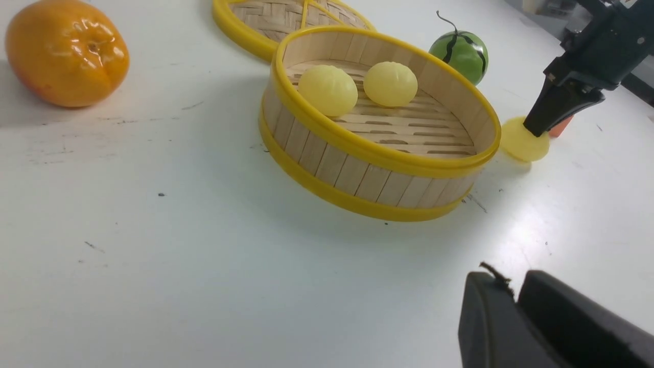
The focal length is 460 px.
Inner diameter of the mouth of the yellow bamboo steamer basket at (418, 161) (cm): 19.3
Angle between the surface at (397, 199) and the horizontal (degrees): 89
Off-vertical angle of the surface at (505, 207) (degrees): 90
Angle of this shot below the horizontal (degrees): 39
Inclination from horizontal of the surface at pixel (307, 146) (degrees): 85
